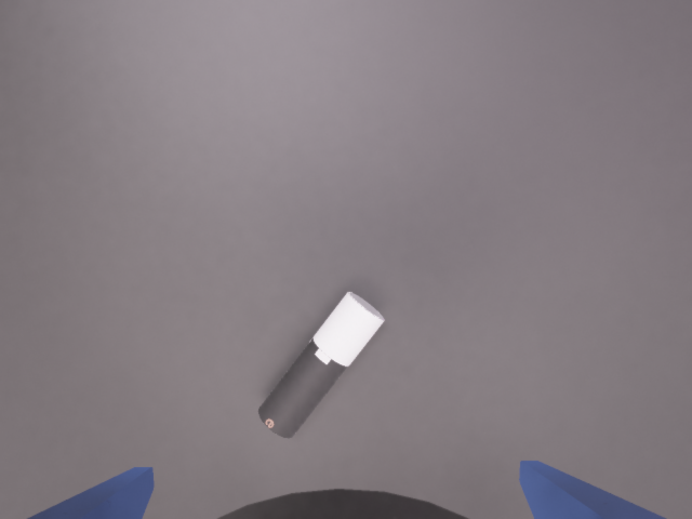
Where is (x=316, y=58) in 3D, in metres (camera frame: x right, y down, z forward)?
(-0.013, -0.089, 0.216)

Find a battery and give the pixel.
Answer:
(320, 366)

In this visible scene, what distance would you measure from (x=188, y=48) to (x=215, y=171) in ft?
0.176

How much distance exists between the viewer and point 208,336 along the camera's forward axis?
9.19 inches

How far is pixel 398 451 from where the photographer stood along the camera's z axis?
0.246 m

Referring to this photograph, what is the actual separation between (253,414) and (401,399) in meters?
0.073

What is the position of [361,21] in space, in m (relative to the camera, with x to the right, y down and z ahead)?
(0.007, -0.104, 0.215)

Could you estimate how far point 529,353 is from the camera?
0.789 ft

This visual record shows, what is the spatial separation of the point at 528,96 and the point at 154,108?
168mm

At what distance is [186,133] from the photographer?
0.219 m

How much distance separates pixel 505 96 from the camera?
22.2 cm

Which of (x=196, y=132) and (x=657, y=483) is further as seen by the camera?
(x=657, y=483)

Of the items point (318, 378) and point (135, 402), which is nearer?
point (318, 378)

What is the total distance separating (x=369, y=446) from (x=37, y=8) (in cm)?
24.9

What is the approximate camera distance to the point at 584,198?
23.0 cm

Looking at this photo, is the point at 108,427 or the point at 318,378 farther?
the point at 108,427

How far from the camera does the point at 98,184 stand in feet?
0.725

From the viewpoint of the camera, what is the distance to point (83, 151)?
219 mm
